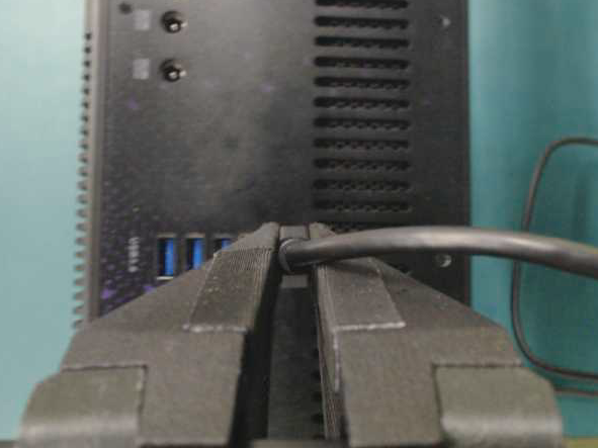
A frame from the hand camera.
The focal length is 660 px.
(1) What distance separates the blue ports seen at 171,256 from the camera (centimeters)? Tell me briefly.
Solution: Approximately 19.3 cm.
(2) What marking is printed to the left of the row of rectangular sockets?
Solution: It has "USB3.0" printed sideways in light lettering.
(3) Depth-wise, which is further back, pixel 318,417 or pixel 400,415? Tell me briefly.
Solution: Pixel 318,417.
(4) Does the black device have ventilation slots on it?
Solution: Yes, there are rows of slots on its right side.
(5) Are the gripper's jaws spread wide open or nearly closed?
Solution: Nearly closed.
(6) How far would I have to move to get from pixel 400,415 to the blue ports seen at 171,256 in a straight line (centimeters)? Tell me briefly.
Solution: 12.7 cm
